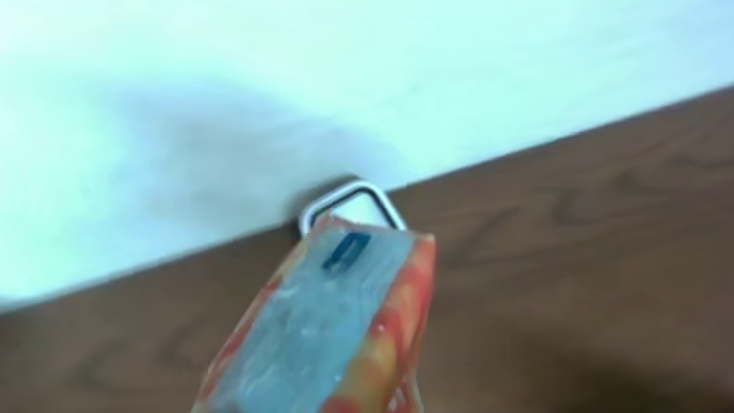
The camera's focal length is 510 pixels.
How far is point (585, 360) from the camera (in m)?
0.480
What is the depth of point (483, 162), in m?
0.590
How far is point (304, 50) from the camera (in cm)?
37.3
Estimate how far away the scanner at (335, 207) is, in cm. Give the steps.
True size ≈ 8.5 cm
Edges: (302, 210), (392, 203)
Apparent size = √((392 − 302)² + (210 − 203)²) = 90 px
Distance from the camera = focal length × true size ÷ apparent size = 510 × 8.5 ÷ 90 = 48.2 cm
